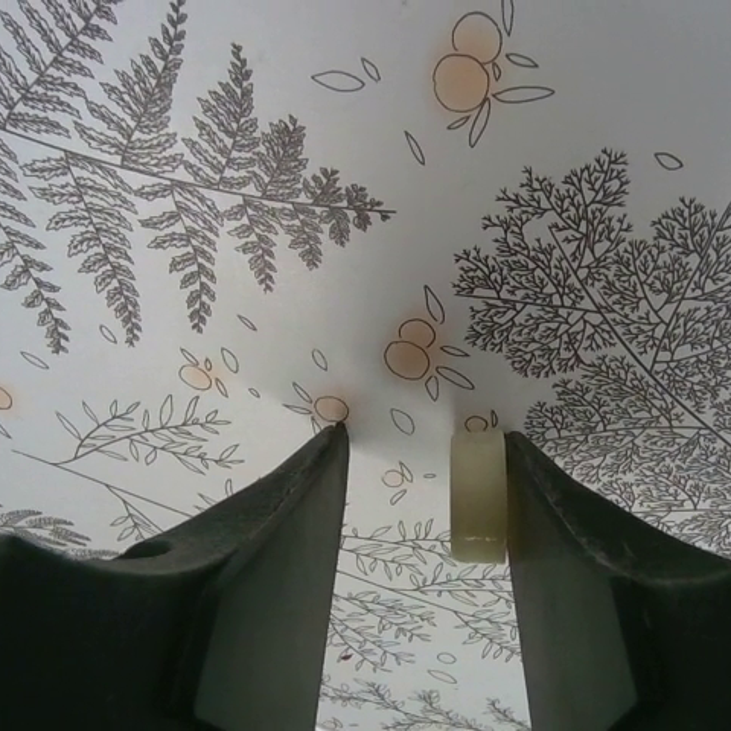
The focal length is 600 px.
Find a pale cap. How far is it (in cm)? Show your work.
Pixel: (478, 494)
Edge pixels: (478, 431), (478, 562)
Apparent size = 562 - 431 = 131 px
Real size ~ 3.1 cm
Distance from the camera = focal length * real size / apparent size = 600 * 3.1 / 131 = 14.2 cm
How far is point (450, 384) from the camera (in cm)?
14.2
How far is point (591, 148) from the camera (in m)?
0.111
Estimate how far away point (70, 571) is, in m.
0.042
